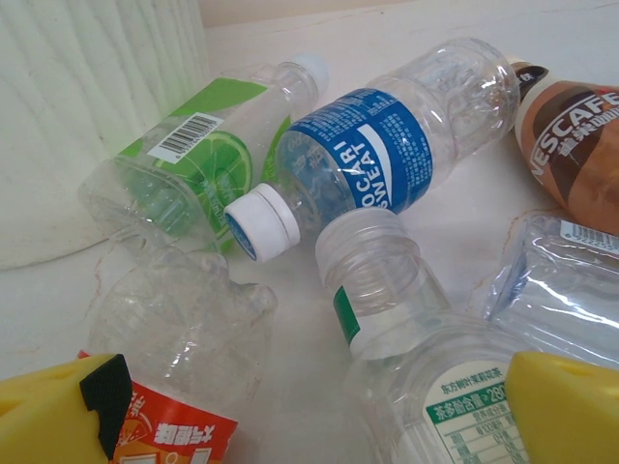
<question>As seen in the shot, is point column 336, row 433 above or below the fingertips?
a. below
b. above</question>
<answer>a. below</answer>
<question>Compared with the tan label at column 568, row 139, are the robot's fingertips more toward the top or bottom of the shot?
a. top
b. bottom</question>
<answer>b. bottom</answer>
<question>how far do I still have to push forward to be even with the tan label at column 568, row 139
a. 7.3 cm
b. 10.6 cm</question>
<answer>b. 10.6 cm</answer>
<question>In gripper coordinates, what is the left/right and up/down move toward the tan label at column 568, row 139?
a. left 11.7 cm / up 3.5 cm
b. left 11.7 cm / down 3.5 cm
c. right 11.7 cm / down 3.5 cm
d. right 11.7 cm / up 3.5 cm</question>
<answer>d. right 11.7 cm / up 3.5 cm</answer>
